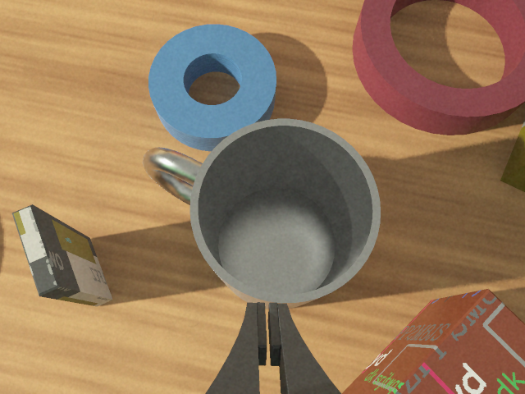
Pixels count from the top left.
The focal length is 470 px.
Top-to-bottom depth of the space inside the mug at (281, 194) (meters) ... 0.077
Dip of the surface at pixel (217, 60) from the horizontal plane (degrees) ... 90
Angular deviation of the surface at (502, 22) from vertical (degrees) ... 0
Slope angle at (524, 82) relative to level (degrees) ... 0
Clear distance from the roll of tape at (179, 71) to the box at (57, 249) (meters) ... 0.072
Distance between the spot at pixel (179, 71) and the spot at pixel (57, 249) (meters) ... 0.120
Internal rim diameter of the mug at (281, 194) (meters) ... 0.065
